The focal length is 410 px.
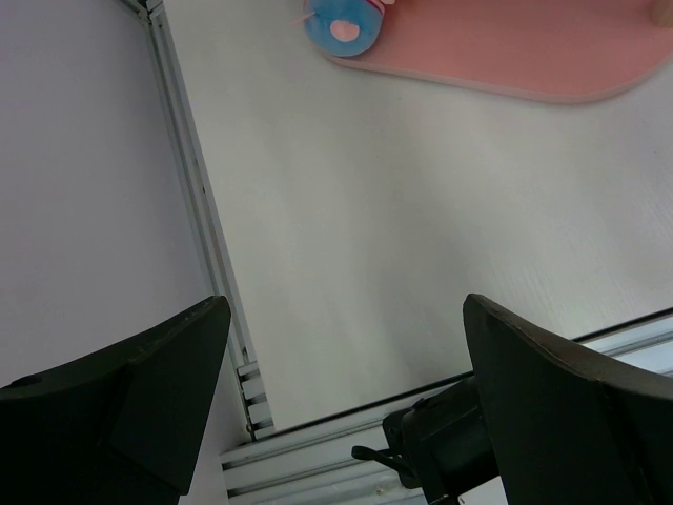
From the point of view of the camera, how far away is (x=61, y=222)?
421mm

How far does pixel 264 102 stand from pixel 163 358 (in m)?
0.492

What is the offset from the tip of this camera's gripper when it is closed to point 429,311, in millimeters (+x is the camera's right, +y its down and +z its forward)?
(88, 41, 270)

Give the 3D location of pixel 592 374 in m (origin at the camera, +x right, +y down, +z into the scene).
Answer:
(0.047, 0.023, 0.076)

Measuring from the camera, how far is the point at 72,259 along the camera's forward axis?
16.38 inches

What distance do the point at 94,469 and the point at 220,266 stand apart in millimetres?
491

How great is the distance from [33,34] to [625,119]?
64.9 centimetres

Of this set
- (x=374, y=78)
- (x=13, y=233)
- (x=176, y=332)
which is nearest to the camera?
(x=176, y=332)

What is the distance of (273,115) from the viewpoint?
52.6 cm

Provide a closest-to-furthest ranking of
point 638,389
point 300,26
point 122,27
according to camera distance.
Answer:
point 638,389, point 300,26, point 122,27

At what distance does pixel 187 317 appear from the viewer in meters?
0.118

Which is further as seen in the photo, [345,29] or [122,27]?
[122,27]

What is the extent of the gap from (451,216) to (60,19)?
1.829 feet

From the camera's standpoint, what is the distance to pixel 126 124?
56.3cm

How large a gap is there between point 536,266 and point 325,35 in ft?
1.030

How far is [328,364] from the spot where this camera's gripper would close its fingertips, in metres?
0.321

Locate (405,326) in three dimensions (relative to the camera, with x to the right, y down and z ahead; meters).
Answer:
(0.066, 0.076, 0.426)

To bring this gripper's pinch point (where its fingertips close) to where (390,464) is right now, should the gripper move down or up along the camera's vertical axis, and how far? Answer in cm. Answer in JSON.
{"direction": "down", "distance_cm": 16.1}

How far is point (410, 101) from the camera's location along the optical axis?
0.457 meters

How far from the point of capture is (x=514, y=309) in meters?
0.390

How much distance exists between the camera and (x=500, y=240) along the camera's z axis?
1.320ft

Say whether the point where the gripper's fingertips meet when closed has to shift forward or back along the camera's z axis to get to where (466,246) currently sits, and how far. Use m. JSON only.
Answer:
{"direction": "forward", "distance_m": 0.265}

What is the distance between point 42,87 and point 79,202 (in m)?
0.142

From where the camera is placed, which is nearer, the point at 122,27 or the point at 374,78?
the point at 374,78

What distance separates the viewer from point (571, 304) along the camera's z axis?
37.2cm

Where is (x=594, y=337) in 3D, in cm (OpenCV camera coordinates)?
(22.6, 7.5, 36.4)

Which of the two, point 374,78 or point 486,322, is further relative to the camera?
point 374,78
